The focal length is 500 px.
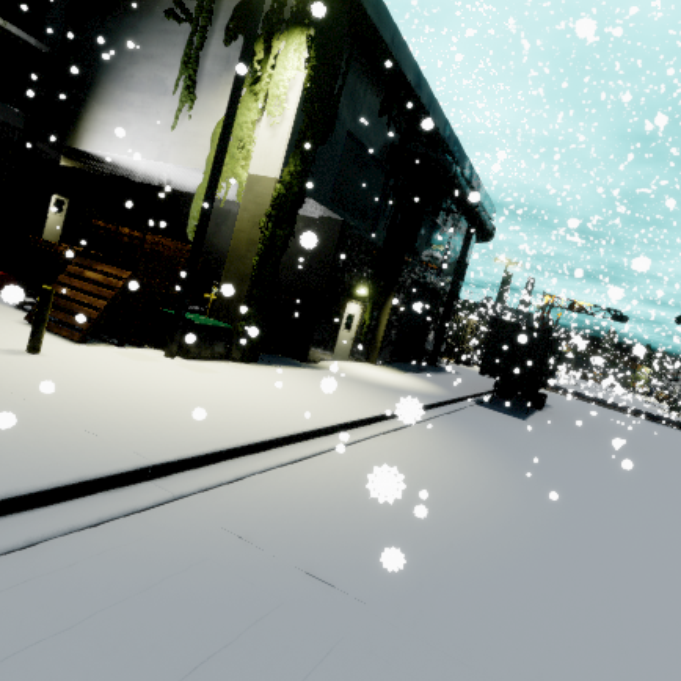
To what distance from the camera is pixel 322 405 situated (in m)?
11.0

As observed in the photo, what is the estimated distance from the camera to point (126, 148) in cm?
1624

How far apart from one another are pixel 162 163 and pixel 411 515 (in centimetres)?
1350

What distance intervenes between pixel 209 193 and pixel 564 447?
1264 cm

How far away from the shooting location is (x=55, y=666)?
9.99 ft

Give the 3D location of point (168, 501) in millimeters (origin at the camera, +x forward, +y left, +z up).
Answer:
(5390, 1791, -1690)

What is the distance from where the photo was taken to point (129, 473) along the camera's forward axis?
17.6ft

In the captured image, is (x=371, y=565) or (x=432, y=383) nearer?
(x=371, y=565)

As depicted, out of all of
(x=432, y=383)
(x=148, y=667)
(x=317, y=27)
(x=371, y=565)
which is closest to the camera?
(x=148, y=667)

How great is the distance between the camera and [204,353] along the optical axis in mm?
12547

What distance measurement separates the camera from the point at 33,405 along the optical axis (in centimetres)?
650

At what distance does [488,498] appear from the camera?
837cm

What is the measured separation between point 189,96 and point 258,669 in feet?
50.9

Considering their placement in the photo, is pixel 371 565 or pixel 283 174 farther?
pixel 283 174

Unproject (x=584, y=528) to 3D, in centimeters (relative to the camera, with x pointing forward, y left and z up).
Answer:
(811, -405, -310)

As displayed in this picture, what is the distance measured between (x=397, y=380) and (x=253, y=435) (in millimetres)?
12117

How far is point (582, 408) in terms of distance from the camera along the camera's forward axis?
33.0 m

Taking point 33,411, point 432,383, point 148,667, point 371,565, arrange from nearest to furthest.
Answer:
point 148,667 < point 371,565 < point 33,411 < point 432,383

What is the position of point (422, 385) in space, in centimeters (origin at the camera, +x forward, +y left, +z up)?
(1968, -329, -177)

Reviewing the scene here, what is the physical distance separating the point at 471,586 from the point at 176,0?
17715 millimetres

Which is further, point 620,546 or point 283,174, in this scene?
point 283,174

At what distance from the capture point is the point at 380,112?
17640mm

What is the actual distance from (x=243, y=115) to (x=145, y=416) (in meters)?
9.98
